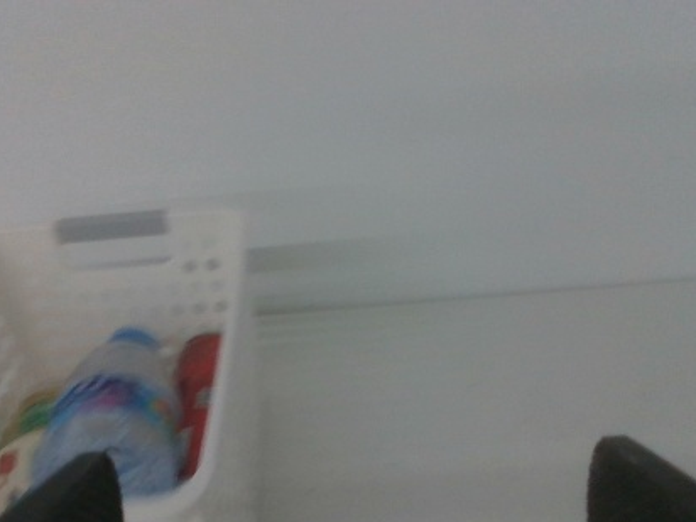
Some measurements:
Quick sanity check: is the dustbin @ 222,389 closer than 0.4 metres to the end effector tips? yes
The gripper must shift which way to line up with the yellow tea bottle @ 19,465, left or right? left
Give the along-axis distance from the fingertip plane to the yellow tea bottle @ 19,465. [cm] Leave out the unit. 27.0
